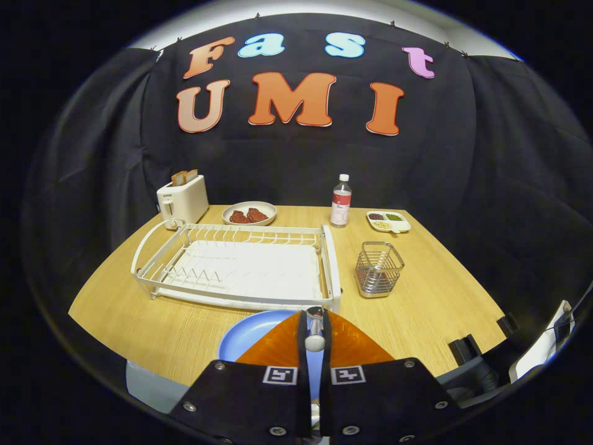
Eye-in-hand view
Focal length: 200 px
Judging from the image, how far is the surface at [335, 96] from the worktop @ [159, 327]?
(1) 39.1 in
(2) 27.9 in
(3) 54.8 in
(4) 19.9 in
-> 1
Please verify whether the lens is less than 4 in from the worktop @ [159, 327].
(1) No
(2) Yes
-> 1
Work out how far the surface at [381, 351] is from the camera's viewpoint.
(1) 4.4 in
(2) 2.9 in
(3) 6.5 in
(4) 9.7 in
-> 2
